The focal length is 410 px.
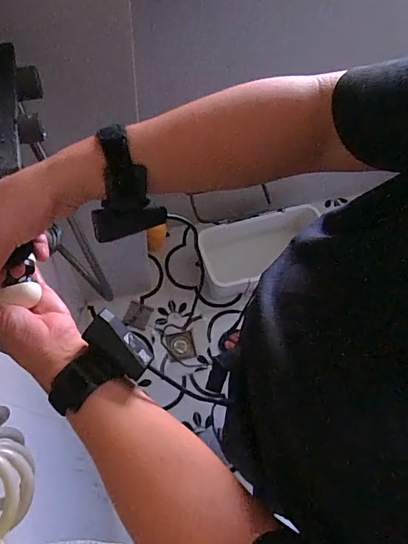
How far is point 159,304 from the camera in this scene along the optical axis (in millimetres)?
1595

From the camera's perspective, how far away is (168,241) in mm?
1588

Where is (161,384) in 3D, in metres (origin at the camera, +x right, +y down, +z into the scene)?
(-0.157, 0.393, 1.473)

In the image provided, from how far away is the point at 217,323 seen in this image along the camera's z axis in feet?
5.11

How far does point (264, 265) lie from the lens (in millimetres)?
1683

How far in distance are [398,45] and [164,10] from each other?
0.80m

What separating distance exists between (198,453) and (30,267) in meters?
0.25

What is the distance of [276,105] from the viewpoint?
347 mm

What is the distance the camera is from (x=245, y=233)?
162.5 cm

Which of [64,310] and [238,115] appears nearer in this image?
[238,115]

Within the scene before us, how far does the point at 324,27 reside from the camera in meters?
0.99

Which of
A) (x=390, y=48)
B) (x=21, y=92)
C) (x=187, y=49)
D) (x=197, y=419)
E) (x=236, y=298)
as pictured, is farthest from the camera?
(x=236, y=298)

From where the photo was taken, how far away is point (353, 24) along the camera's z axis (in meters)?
1.01

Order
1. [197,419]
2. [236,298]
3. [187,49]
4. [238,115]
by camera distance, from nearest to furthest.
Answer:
[238,115] → [187,49] → [197,419] → [236,298]

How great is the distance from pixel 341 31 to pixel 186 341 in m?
1.09

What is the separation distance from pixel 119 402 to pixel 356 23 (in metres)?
1.07

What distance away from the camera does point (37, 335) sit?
1.305 ft

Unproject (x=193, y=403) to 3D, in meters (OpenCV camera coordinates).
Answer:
(-0.041, 0.443, 1.439)

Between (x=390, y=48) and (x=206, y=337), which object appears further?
(x=206, y=337)

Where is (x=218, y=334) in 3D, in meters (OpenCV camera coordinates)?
(0.047, 0.228, 1.552)

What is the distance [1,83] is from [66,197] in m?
0.26

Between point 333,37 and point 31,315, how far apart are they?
1032 millimetres

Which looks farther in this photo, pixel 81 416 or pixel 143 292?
pixel 143 292
